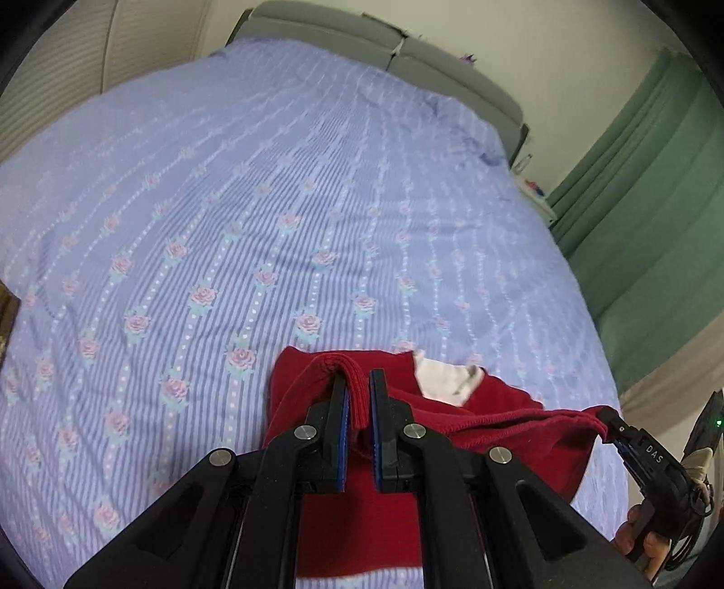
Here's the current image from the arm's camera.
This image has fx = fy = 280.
- the point at (296, 134) range from camera: 0.431 m.
- the point at (573, 216) depth from viewpoint: 1.374 m.
- the point at (537, 381) depth: 0.343 m.
- depth reading for the point at (503, 186): 0.821 m.
- the point at (279, 366) range from camera: 0.202 m.
- camera-to-point at (539, 183) distance: 1.661 m.
